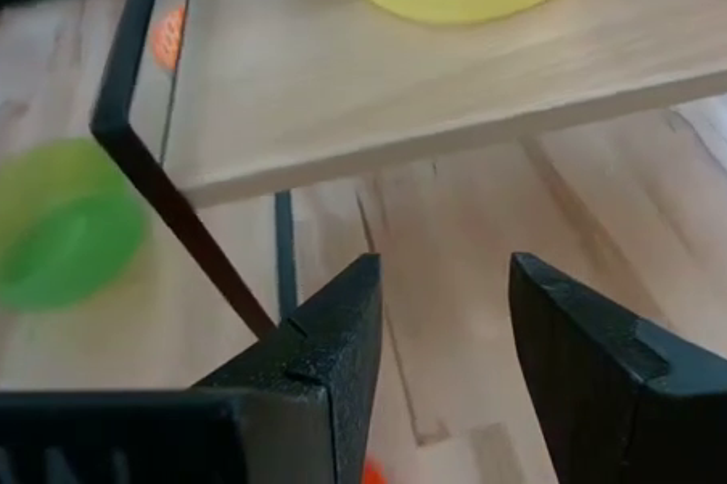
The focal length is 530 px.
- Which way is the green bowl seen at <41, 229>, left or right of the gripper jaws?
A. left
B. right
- A
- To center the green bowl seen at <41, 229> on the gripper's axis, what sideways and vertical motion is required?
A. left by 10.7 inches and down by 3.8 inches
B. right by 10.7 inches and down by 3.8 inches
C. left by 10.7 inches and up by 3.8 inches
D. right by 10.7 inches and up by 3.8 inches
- A
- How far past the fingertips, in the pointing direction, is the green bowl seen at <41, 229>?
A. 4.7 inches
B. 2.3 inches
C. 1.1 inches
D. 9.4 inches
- D
